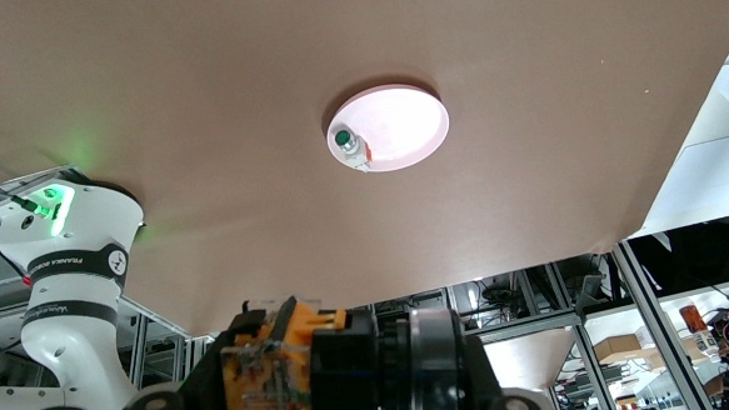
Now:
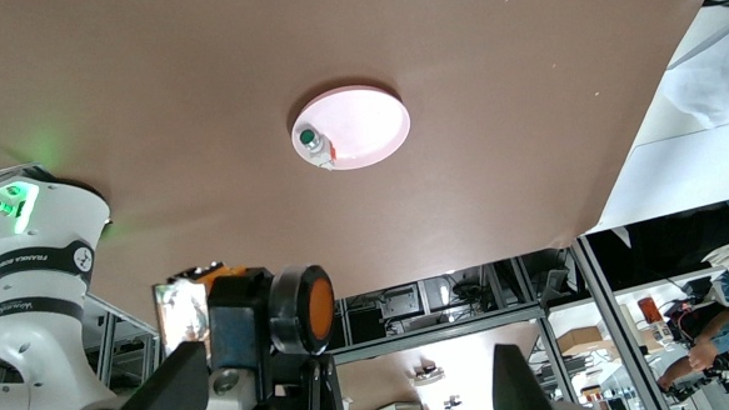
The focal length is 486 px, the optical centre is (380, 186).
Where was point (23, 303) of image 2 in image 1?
[58, 306]
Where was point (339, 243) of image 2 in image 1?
[372, 247]
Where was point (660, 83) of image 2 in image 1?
[716, 79]
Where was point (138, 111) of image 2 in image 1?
[172, 113]
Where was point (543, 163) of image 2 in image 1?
[586, 164]
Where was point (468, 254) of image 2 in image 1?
[503, 259]
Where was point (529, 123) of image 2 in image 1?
[573, 122]
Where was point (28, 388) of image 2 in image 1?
[63, 392]
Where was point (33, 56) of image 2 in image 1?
[69, 57]
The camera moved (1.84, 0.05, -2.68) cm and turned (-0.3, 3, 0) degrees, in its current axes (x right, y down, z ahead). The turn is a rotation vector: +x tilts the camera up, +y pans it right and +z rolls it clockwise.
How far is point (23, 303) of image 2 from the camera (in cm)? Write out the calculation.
In image 1: (58, 306)
Lens distortion: small
Without the rotation = (58, 306) rotated by (0.3, -3, 0) degrees = (20, 308)
Shift in y = 308 - 303 = 5 px, too small to triangulate
Depth ~ 63.2 cm
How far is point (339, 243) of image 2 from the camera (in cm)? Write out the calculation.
In image 1: (372, 247)
Lens distortion: small
Without the rotation = (372, 247) rotated by (0.3, -3, 0) degrees = (347, 245)
Shift in x = 347 - 339 = 8 px, too small to triangulate
Depth ~ 104.8 cm
